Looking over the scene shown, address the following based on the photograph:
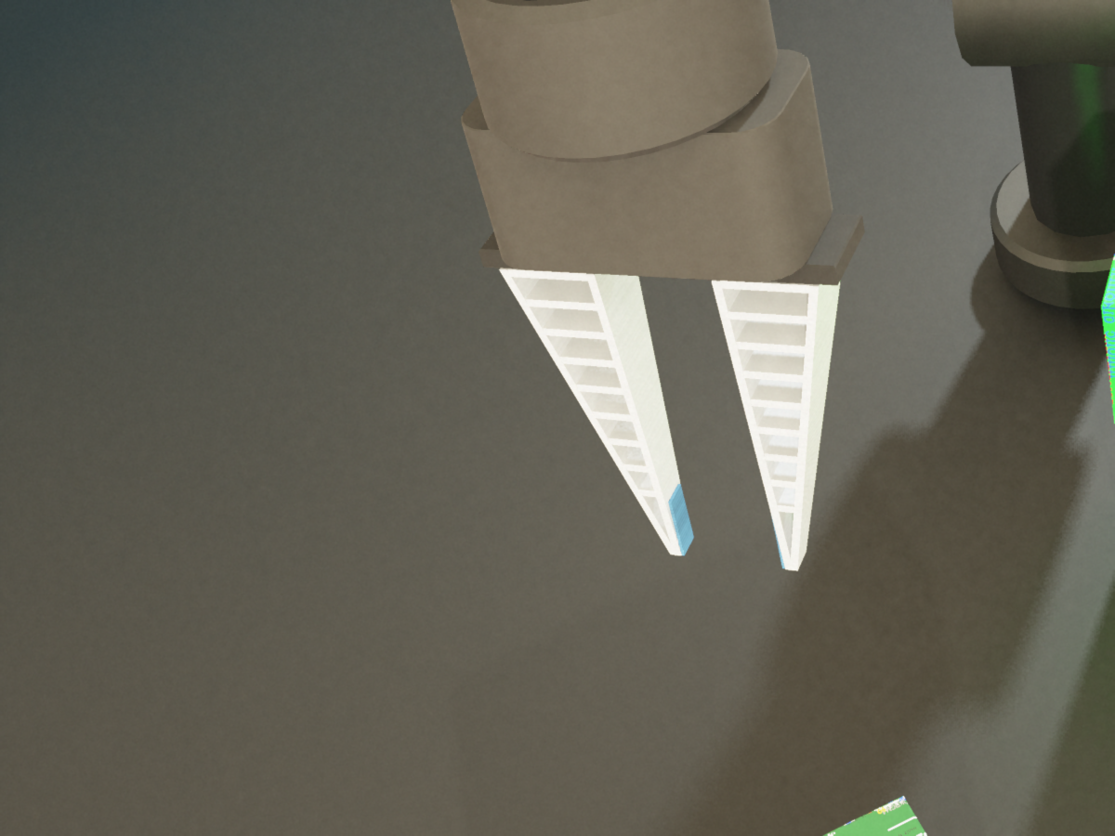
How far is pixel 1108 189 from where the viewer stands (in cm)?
88.8

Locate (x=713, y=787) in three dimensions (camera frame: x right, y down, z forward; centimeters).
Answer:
(7.1, 16.9, 80.4)

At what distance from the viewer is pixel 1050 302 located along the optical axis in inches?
36.60

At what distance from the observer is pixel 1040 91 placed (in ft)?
2.80

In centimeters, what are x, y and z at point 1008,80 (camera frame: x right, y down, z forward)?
(27.4, -20.5, 106.6)

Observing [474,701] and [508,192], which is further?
[474,701]

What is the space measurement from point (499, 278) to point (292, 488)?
18.7 cm

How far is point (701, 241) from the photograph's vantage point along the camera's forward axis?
42.8 centimetres

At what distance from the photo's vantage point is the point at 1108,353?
70.7cm

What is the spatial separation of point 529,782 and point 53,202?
67.3cm

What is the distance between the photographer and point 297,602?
95.8cm

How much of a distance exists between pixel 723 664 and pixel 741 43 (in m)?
0.49

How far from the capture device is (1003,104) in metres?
1.05

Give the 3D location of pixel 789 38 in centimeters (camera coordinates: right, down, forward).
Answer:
(15.3, -25.1, 116.0)

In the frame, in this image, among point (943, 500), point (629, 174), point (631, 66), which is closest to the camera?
point (631, 66)

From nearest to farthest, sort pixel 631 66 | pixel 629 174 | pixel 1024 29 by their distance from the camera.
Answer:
1. pixel 631 66
2. pixel 629 174
3. pixel 1024 29

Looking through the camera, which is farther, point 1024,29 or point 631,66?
point 1024,29

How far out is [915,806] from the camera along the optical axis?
76.7cm

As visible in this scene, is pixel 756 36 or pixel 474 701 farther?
pixel 474 701

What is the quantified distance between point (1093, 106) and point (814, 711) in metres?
0.32

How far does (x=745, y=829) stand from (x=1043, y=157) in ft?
1.21

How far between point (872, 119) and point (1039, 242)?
19.4 cm

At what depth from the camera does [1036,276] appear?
921 mm
